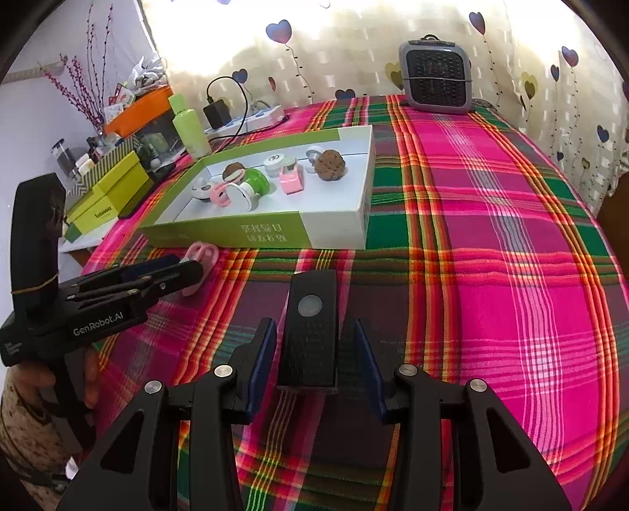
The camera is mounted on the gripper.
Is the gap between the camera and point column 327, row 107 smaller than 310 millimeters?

no

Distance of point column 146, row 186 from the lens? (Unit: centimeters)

Approximately 40.8 centimeters.

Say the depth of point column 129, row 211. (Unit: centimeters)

The depth is 35.8 centimeters.

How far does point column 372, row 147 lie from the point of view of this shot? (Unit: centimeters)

Maybe 21.2 centimeters.

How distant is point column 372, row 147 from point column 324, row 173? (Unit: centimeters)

~5.7 centimeters

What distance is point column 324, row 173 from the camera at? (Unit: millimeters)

216 millimeters from the camera.

